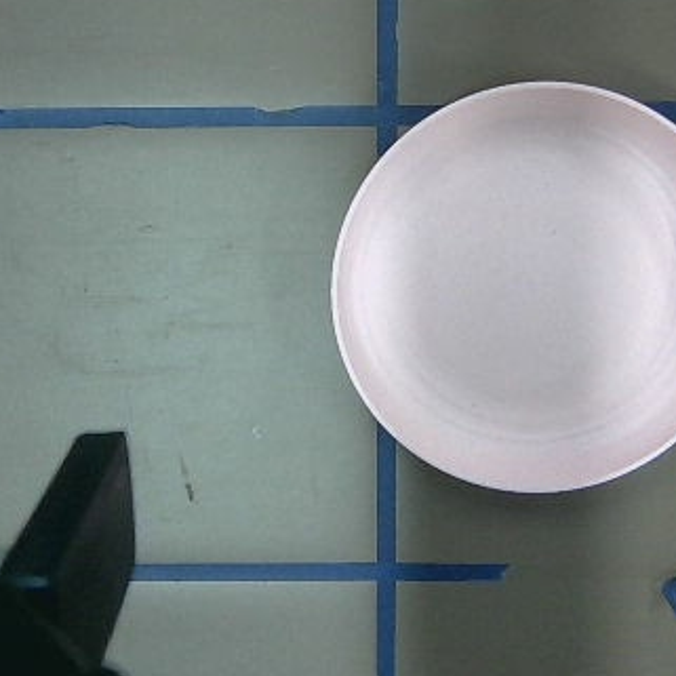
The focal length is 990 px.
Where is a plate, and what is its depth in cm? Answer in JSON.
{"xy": [544, 268], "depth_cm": 47.9}
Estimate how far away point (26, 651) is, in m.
0.09
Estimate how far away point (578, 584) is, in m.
0.51
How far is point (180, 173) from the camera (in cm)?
47.8
